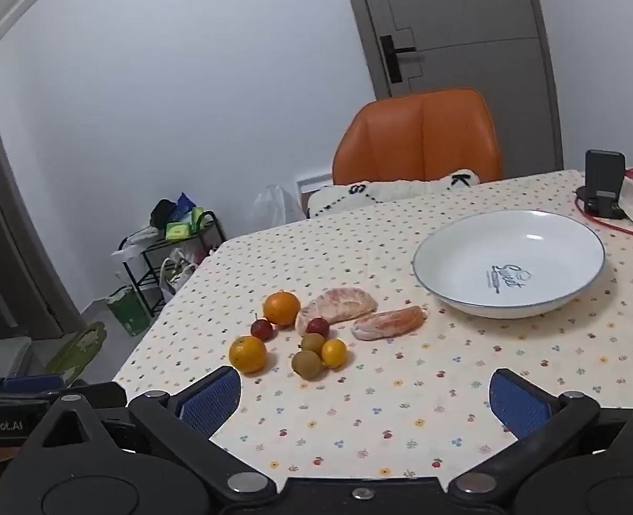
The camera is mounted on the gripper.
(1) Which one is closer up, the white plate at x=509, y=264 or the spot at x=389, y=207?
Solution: The white plate at x=509, y=264.
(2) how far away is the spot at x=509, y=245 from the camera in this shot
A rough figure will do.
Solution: 0.4 metres.
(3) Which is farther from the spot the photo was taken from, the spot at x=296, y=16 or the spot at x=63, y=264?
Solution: The spot at x=63, y=264.
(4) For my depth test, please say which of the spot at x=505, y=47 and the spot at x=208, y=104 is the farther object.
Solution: The spot at x=208, y=104.
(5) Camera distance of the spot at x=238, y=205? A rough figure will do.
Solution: 2.1 metres.
